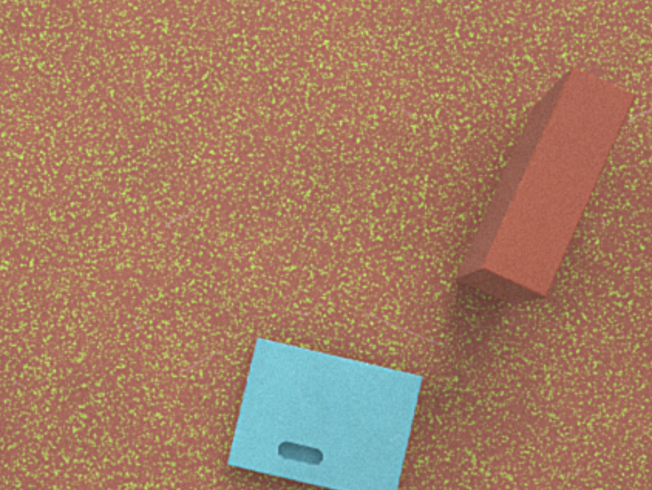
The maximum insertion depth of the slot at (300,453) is 0.5cm.
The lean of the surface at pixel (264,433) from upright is 90 degrees.
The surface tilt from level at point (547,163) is 0 degrees.
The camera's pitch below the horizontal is 85 degrees.
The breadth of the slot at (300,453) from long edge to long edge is 0.8cm.
